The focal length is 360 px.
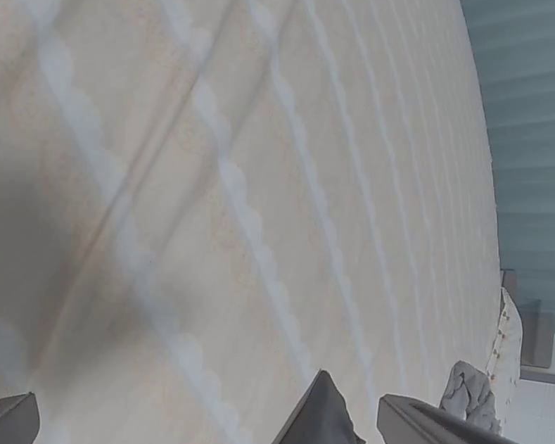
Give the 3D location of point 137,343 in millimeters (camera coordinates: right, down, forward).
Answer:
(-64, 57, 157)

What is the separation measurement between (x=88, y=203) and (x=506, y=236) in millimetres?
1890

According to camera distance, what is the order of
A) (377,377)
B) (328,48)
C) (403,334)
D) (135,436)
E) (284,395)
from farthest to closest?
(403,334)
(377,377)
(328,48)
(284,395)
(135,436)

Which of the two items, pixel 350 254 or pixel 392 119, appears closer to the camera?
pixel 350 254

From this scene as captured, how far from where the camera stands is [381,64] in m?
0.389

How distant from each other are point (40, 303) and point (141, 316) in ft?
0.162

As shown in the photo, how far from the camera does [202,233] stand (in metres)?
0.189

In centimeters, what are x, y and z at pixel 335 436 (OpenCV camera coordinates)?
(5.2, 17.1, 27.0)

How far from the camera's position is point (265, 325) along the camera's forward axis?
0.764 ft

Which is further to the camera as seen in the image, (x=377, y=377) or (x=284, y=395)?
(x=377, y=377)

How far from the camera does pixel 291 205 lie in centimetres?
25.3

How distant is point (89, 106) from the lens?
5.37 inches

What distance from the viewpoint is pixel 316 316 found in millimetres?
281

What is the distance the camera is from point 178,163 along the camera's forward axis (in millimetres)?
175

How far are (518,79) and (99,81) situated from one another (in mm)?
1598

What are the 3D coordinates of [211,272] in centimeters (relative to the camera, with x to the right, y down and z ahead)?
(-3.6, 2.8, 19.5)

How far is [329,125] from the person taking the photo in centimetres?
29.4

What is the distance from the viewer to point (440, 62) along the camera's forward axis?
64.3 centimetres

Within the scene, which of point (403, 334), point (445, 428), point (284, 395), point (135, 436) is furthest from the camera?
point (403, 334)

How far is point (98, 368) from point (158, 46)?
0.156 metres

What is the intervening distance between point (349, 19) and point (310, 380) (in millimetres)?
330

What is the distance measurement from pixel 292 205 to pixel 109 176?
13.6cm
